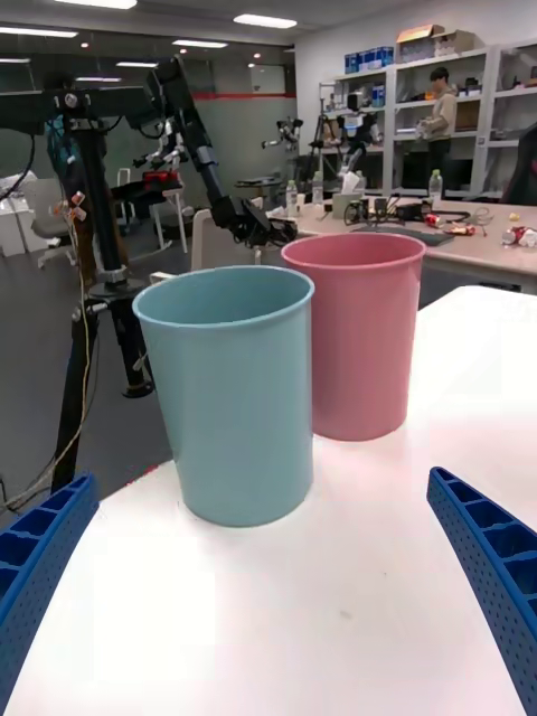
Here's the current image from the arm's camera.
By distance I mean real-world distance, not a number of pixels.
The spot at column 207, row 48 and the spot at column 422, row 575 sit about 26ft from each other.
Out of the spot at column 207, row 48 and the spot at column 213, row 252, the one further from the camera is the spot at column 207, row 48.
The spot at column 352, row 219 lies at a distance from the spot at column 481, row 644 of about 7ft.
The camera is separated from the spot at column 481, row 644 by 1ft.
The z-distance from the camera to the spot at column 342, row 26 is 22ft.
